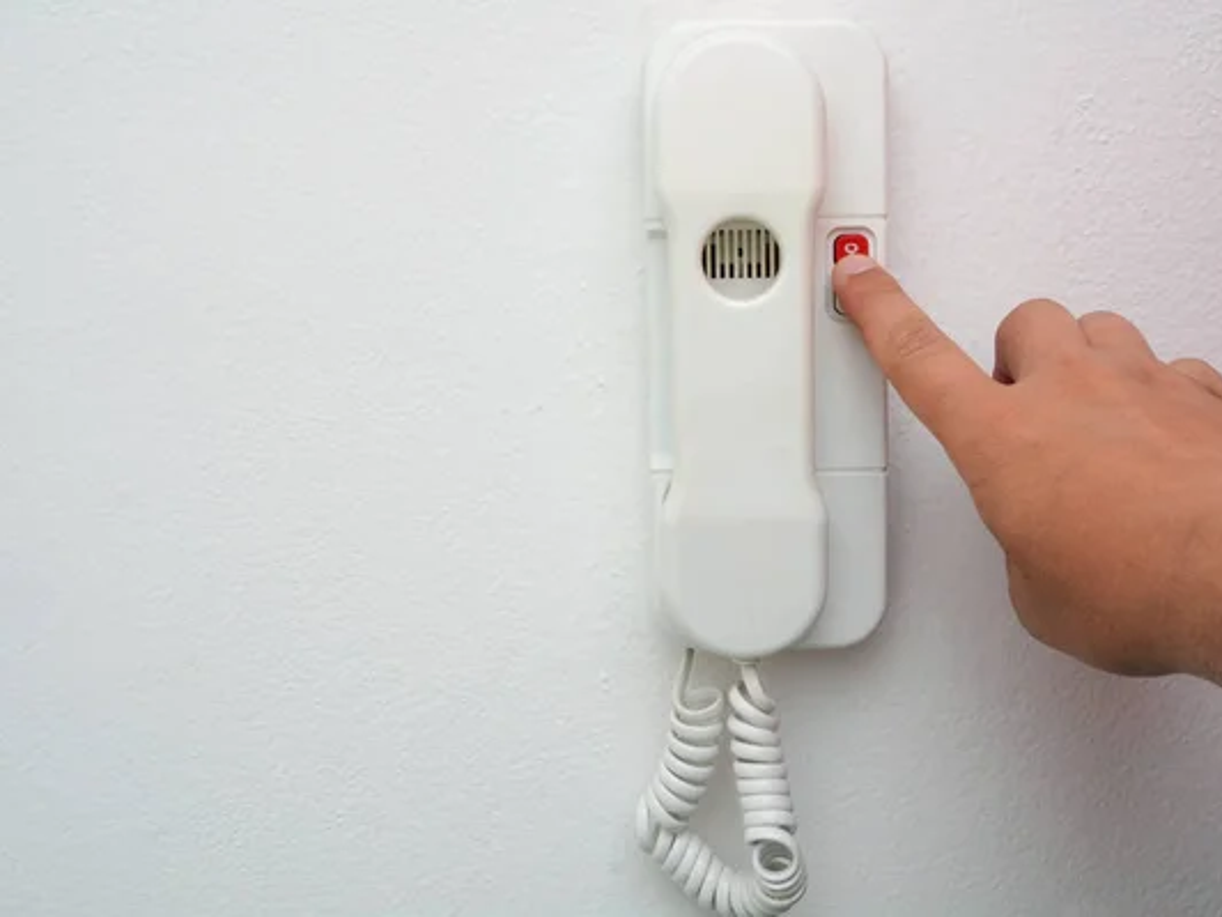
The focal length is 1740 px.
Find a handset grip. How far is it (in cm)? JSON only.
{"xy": [743, 350], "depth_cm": 59.6}
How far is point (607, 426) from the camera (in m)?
0.629
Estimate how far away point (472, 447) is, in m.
0.629
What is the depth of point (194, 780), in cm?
64.8
